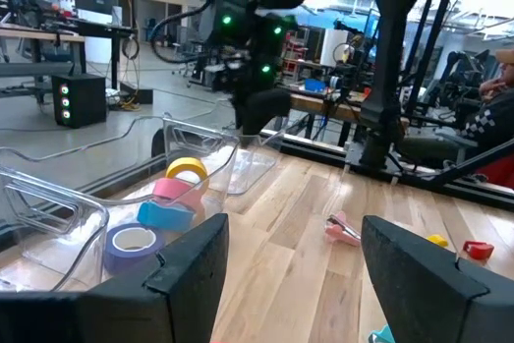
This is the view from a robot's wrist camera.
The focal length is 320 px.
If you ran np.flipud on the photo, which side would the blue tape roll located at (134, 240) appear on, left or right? left
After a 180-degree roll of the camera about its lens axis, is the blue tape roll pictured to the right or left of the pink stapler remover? right
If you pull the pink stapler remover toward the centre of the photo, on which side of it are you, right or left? left
